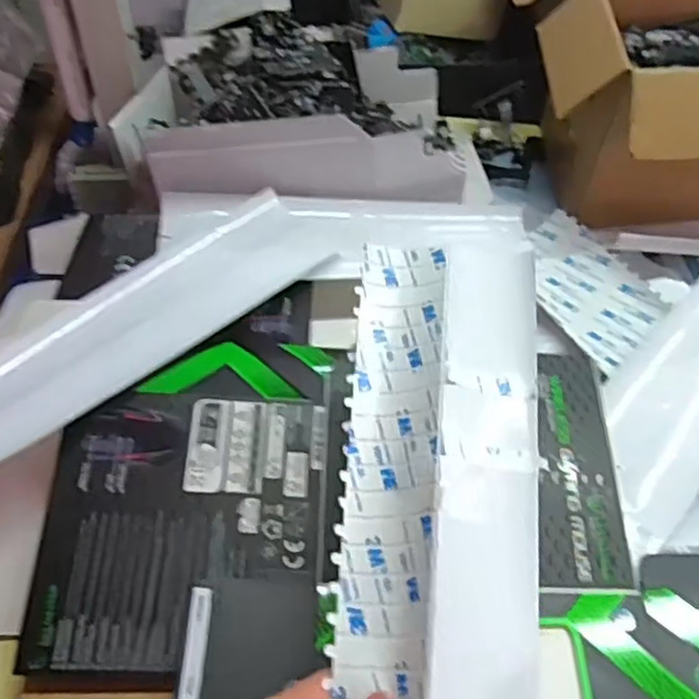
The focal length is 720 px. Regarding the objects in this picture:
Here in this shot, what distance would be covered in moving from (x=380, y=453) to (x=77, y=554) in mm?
190

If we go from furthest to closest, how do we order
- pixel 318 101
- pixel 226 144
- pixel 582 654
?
1. pixel 318 101
2. pixel 226 144
3. pixel 582 654

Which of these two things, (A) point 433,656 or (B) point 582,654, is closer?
(A) point 433,656

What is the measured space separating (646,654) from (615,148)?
0.369 meters

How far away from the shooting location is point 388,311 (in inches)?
14.37

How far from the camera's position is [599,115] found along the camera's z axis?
0.564m

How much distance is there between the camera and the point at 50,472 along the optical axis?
0.424 metres

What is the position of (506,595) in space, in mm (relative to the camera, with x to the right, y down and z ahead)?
(63, 98, 289)

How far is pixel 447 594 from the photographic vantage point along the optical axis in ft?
0.925

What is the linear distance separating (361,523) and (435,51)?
64.5 centimetres

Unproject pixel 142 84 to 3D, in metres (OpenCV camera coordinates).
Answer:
(-0.187, -0.239, 0.653)

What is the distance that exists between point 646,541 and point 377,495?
0.691ft

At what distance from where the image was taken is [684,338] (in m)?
0.511

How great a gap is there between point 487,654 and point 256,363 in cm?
24.8

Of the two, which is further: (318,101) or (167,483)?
(318,101)

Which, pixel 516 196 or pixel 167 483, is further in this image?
pixel 516 196

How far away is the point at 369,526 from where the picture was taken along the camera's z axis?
1.039 ft

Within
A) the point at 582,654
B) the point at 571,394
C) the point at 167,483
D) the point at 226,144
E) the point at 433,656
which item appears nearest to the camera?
the point at 433,656

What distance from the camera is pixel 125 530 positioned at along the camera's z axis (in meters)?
0.412

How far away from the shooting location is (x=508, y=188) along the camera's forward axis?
67.2cm

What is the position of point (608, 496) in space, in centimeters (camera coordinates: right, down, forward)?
(15.8, 8.9, 43.7)

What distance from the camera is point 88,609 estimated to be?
39.4cm

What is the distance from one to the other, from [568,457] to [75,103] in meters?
0.537
